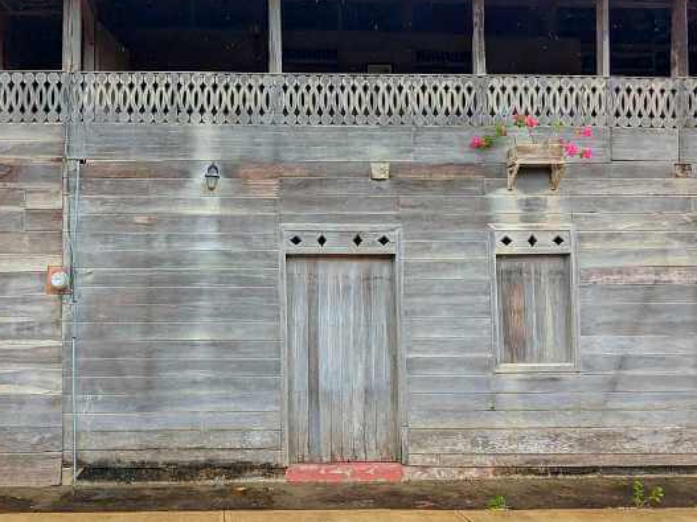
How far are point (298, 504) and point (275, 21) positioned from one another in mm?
5276

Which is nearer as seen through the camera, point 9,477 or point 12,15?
point 9,477

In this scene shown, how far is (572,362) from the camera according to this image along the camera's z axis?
7.95m

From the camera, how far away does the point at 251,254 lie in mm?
7337

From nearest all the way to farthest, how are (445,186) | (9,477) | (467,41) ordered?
(9,477), (445,186), (467,41)

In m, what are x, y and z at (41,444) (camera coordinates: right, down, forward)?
(-3.25, 1.95, 6.59)

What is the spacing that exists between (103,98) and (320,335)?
3608 millimetres

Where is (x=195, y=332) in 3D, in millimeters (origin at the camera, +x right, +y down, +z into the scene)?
(-1688, 781, 7090)

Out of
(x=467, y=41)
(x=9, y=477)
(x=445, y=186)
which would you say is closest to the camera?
(x=9, y=477)

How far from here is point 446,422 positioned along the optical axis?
24.7ft

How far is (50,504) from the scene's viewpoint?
19.6 feet

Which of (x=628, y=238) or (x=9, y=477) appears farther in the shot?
(x=628, y=238)

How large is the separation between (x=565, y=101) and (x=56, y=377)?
21.4 feet

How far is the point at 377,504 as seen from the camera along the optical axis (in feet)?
21.1

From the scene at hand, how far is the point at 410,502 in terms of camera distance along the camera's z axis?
6502 mm

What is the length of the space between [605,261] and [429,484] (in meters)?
3.23

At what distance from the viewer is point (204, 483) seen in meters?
6.86

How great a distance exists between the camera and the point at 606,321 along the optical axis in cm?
806

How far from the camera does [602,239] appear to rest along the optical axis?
26.8ft

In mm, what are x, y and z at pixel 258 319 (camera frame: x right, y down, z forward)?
(-1010, 642, 7250)

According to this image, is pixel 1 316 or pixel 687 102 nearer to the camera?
pixel 1 316

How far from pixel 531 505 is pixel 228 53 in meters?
7.78

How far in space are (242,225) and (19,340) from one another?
8.95 feet
